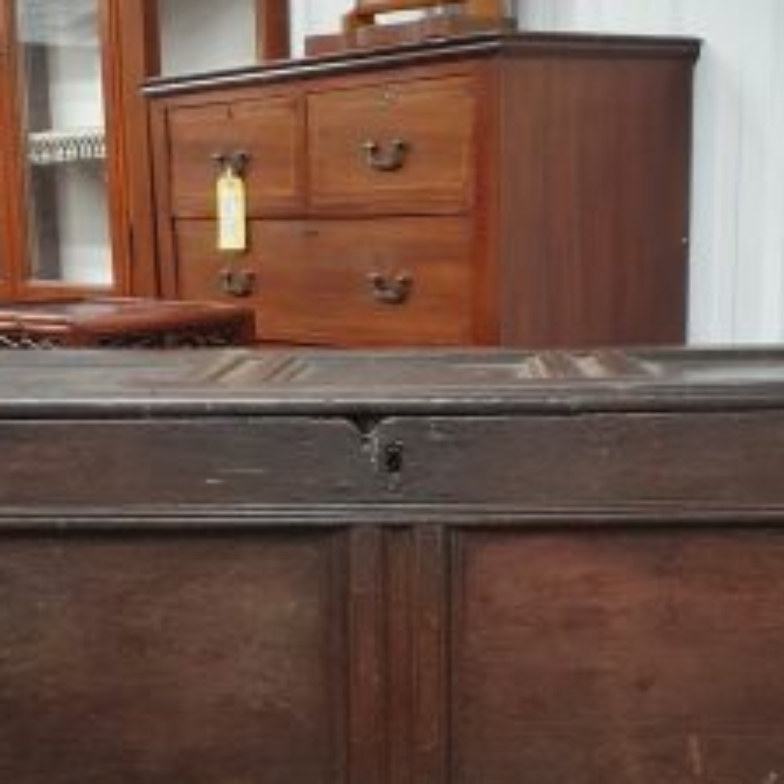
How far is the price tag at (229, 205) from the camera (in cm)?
327.1
